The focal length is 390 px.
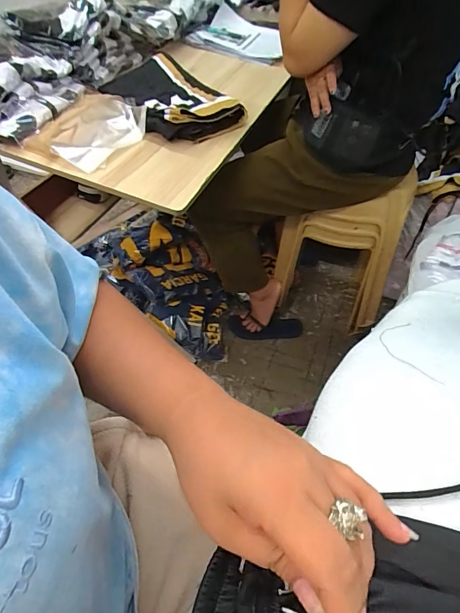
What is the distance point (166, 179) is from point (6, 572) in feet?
2.237

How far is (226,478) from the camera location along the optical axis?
195mm

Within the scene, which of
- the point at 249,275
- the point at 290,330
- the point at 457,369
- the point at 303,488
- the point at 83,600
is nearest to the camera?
the point at 303,488

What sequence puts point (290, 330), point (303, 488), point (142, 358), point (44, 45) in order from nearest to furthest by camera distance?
point (303, 488) < point (142, 358) < point (44, 45) < point (290, 330)

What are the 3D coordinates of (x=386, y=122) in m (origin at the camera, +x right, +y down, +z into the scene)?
(0.305, -0.357, 0.750)

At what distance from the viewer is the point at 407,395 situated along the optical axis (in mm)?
320

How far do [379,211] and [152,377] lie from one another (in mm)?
837

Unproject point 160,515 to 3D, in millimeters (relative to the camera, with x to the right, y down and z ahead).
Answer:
(-75, 226, 415)

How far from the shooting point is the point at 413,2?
78.7cm

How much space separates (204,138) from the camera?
32.47 inches

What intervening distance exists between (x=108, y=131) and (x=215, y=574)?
833mm

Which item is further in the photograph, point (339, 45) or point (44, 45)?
point (44, 45)

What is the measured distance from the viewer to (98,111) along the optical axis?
844 mm

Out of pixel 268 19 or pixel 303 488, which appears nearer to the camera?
pixel 303 488

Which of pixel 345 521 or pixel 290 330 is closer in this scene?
pixel 345 521

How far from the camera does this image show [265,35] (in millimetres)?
1198

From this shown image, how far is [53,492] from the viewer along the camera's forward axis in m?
0.187

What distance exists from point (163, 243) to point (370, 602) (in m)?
1.228

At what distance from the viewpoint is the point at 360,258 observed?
146.6 centimetres

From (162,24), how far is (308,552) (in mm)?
1249

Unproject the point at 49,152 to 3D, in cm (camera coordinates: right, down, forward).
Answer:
(-34.0, -29.1, 72.9)

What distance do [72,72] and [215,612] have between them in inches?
40.00

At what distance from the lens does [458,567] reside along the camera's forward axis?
9.03 inches
